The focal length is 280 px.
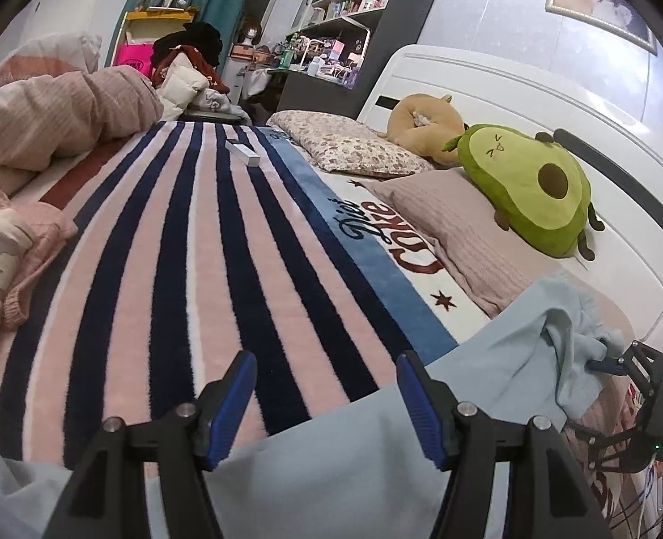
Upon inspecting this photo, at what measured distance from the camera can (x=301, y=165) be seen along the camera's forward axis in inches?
25.01

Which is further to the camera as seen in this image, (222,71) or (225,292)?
(222,71)

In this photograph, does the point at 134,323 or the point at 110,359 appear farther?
the point at 134,323

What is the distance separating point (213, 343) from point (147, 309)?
0.222 ft

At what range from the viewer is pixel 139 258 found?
9.07 inches

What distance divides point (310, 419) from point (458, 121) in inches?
36.75

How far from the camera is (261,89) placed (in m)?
1.244

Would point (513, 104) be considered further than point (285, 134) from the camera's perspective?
No

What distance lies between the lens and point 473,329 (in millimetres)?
311

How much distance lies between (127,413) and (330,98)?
4.427ft

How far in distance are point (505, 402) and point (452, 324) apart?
12.6cm

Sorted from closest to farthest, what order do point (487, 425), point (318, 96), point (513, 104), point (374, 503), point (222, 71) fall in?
point (487, 425) → point (374, 503) → point (513, 104) → point (318, 96) → point (222, 71)

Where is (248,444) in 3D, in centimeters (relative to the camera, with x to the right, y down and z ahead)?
(-5.0, 10.4, 13.4)

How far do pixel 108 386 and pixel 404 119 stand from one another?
1058 mm

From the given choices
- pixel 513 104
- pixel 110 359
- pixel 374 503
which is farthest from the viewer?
pixel 513 104

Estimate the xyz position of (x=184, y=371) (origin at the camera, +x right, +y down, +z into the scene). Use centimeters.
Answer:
(-10.1, 7.0, 16.1)

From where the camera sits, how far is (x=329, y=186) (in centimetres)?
56.2

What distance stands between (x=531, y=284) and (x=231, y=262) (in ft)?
1.345

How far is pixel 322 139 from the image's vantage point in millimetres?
711

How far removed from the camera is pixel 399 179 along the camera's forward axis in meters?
0.578

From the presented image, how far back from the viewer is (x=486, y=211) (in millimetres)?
494

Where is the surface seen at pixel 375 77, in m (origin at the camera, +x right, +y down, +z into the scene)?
(0.221, -0.956, 1.109)

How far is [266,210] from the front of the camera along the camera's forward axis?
1.294ft
